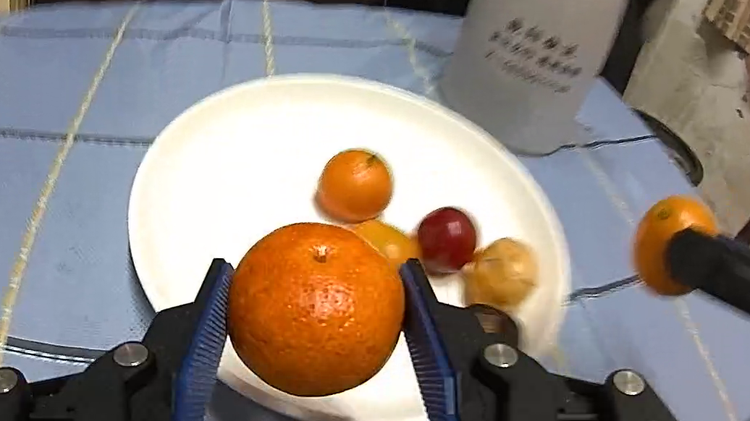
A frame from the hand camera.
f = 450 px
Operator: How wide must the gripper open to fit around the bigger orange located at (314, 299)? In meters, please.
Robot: 0.044 meters.
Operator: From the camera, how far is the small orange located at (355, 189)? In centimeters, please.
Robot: 25.6 centimeters.
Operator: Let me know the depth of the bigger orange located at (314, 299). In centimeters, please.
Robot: 9.8 centimeters.
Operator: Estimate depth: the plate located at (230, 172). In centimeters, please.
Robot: 28.6 centimeters.
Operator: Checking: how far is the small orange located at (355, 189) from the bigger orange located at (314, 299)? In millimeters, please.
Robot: 160 millimeters.
